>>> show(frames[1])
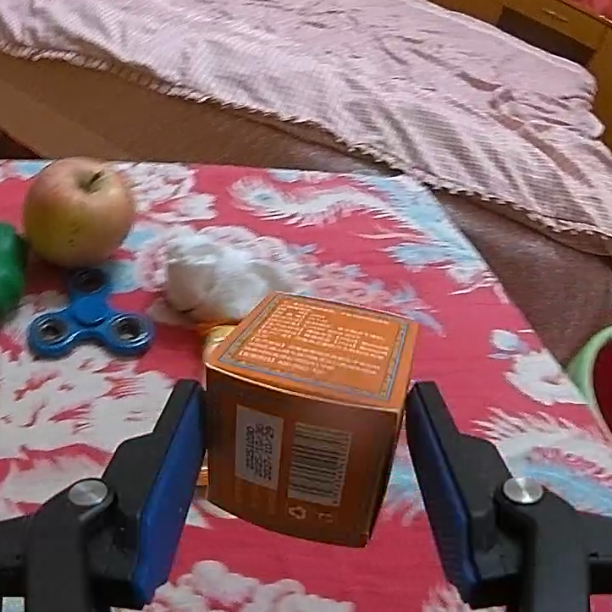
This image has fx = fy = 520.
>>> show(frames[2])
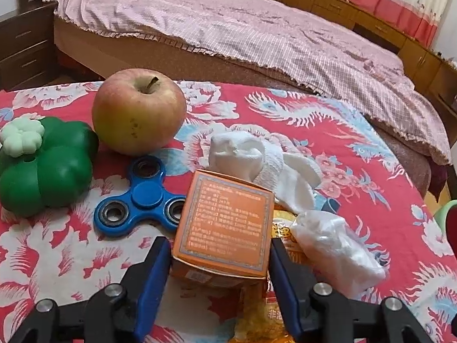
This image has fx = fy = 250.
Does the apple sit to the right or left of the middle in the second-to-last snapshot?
left

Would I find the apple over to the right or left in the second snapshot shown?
left

